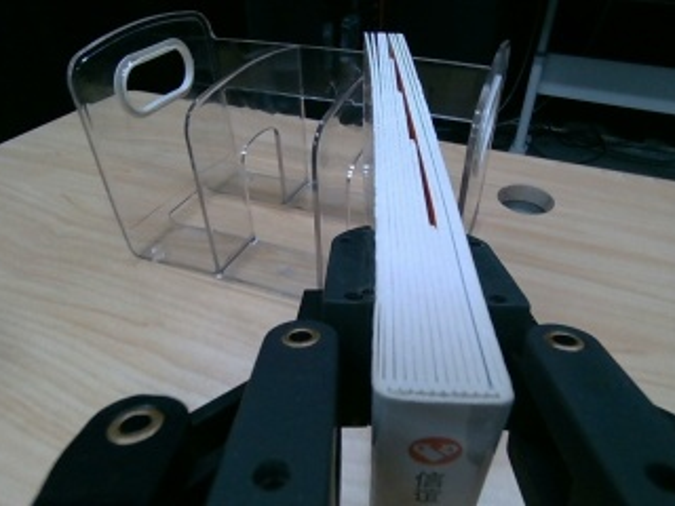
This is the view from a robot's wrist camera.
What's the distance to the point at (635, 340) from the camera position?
0.27 m
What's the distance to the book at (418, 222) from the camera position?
0.09 m
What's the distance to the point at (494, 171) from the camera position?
0.44 m
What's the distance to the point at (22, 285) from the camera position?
0.34 m
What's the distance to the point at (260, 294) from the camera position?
0.32 m
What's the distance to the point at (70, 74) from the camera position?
0.28 m
